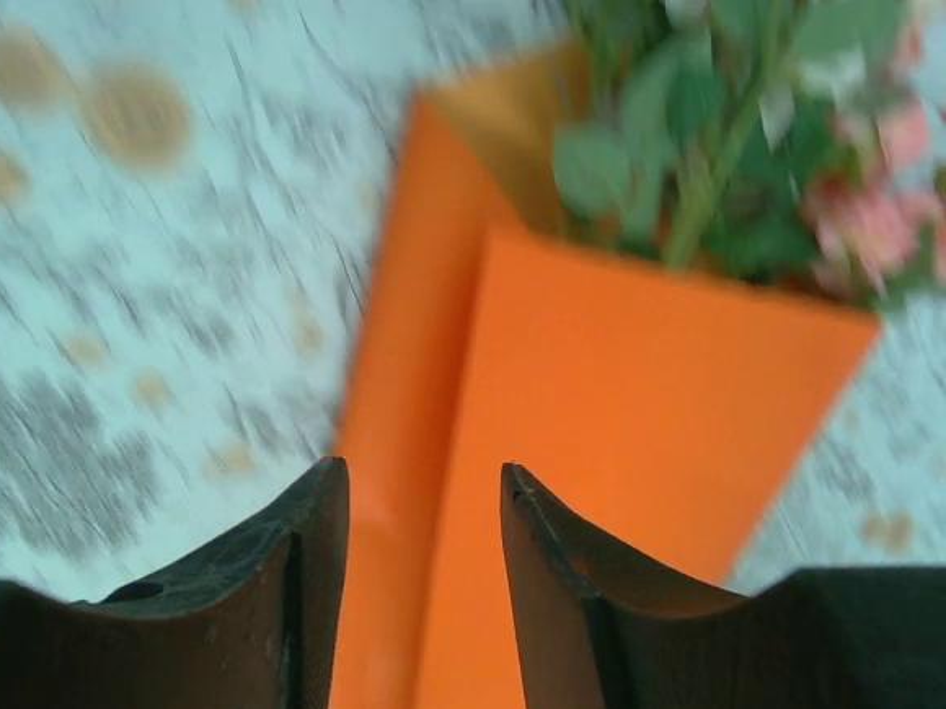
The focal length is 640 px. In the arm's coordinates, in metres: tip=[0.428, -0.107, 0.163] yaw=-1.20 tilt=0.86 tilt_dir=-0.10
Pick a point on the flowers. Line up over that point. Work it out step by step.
Flowers: pixel (749, 147)
Going straight down, the gripper lands at: (270, 396)
Gap right in the picture: about 0.210 m
Gap up in the picture: about 0.113 m
Picture right, in the arm's axes = (cos(yaw), sin(yaw)) = (cos(-1.20), sin(-1.20)) = (0.362, -0.932)
Picture up, in the arm's axes = (-sin(yaw), cos(yaw)) = (0.932, 0.362)
Move = gap right * picture right + gap up * picture up = 0.210 * (0.362, -0.932) + 0.113 * (0.932, 0.362) = (0.181, -0.155) m
New position = tip + move = (0.428, -0.107) + (0.181, -0.155) = (0.609, -0.262) m
Distance to move = sqrt(0.181^2 + (-0.155)^2) = 0.238 m
Lined up before moving (within 0.02 m)? 0.238 >= 0.02, so no
